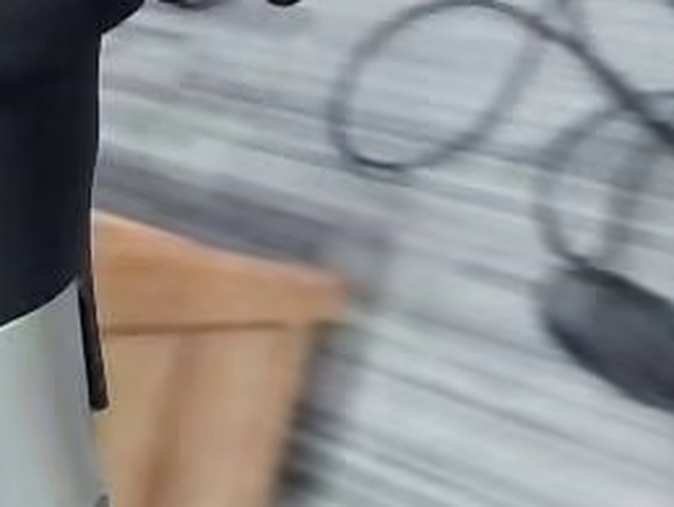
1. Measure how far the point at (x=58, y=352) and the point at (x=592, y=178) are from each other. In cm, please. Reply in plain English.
It's about 59.7 centimetres.
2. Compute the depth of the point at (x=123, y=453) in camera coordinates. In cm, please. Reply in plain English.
Depth: 41.7 centimetres.
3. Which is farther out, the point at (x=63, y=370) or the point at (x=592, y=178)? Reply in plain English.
the point at (x=592, y=178)
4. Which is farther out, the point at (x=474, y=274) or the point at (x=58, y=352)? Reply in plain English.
the point at (x=474, y=274)
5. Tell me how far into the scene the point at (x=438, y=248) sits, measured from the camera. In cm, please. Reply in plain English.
That's 64.5 centimetres.
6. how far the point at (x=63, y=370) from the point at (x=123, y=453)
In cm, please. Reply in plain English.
Around 37.0 centimetres.
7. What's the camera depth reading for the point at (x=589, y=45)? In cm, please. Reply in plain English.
Close to 63.1 centimetres.
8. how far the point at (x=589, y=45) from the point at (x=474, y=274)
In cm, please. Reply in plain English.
Looks like 19.1 centimetres.
